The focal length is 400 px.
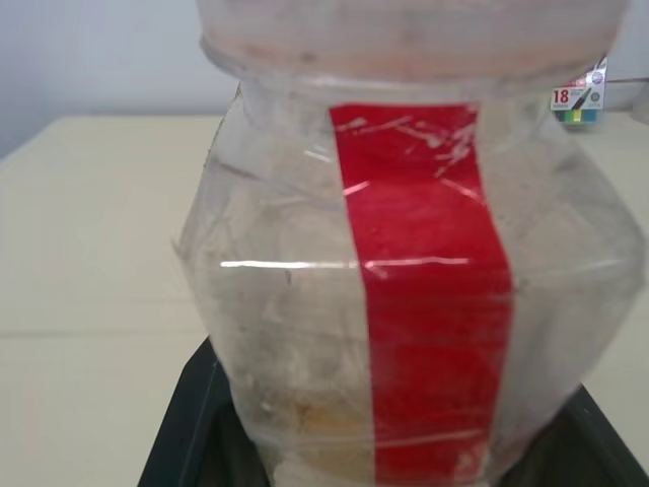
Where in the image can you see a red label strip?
(425, 293)

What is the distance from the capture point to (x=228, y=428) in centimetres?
6.2

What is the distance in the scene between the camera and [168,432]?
0.196 ft

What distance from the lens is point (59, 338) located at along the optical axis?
238 millimetres

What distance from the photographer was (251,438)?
0.215ft
